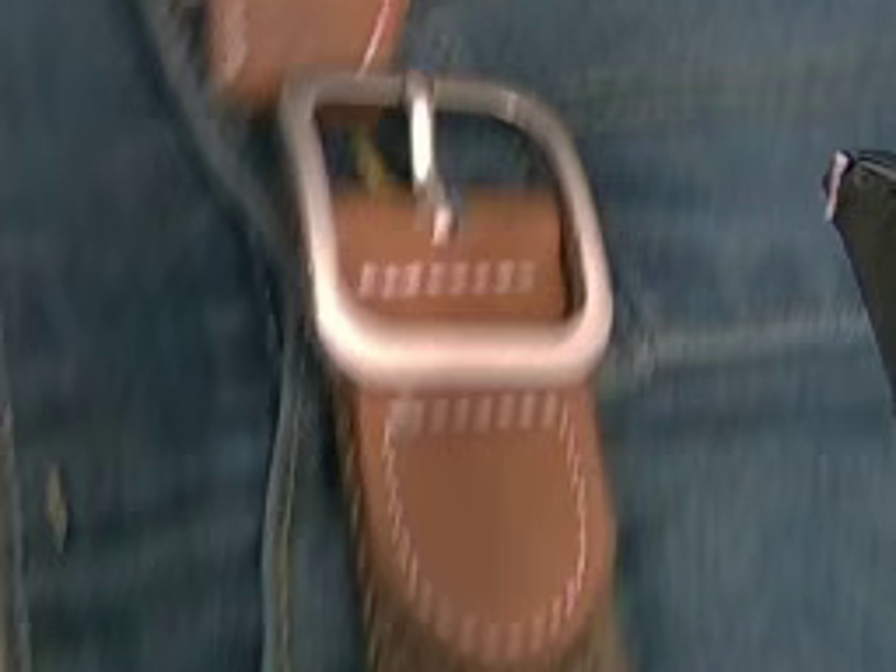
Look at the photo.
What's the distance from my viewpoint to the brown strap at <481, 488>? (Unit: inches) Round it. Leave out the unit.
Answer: 5
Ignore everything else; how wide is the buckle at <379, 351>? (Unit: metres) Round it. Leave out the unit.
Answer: 0.03
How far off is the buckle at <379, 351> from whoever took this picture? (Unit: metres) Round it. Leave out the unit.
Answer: 0.14
